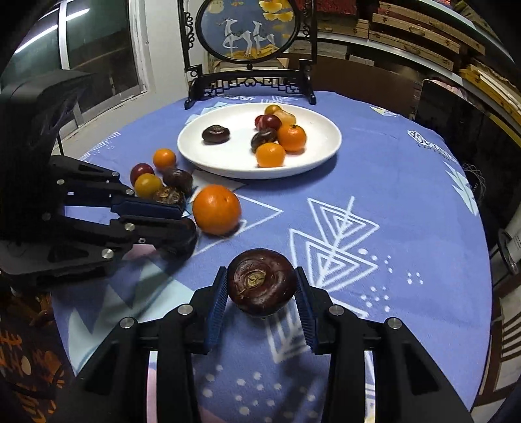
Suppose a depth sensor read the dark brown fruit at pixel <261, 282> as exactly as far away as the orange at pixel <216, 209>, and the reading for the orange at pixel <216, 209> was accurate. Was the reading for the dark brown fruit at pixel <261, 282> too low or too high?
Answer:
too high
If a cursor moved straight across the picture from left to right, would it pass the dark red fruit at pixel <142, 168> before the dark brown fruit at pixel <261, 282>?
Answer:
yes
Would nudging the dark red fruit at pixel <142, 168> rightward in the camera's view give it more room from the dark brown fruit at pixel <261, 282>?
Answer:
no
